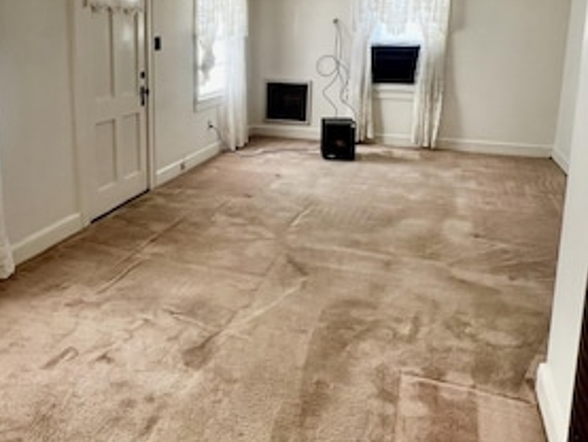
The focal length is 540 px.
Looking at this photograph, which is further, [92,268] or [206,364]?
[92,268]

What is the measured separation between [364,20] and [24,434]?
212 inches

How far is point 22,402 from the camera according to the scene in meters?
1.99

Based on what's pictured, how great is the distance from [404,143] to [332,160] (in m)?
1.17

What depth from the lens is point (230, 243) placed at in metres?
3.55

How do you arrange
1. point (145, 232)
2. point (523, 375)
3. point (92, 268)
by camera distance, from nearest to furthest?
point (523, 375) < point (92, 268) < point (145, 232)

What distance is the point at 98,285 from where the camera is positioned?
2.86 metres

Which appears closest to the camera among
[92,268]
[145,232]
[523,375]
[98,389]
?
[98,389]

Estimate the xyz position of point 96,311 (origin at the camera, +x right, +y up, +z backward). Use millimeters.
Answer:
(-976, -430, -2621)

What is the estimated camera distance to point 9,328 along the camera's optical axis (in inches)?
94.3

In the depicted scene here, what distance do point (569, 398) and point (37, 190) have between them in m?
2.68

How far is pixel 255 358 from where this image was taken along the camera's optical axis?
2.41m

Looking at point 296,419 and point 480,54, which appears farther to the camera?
point 480,54

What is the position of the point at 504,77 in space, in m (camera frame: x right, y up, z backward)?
(2.12, 1.56, -6.11)

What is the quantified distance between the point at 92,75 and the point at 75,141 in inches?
18.9

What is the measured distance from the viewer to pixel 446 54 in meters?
6.09

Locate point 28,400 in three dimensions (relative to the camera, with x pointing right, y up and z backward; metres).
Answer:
(-0.99, -0.66, -2.00)

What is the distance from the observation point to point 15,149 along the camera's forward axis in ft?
9.26

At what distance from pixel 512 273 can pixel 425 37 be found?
11.2 ft

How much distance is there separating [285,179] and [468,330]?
254 centimetres

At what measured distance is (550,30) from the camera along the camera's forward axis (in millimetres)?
5851

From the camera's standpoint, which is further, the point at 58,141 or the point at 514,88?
the point at 514,88

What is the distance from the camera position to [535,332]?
282cm
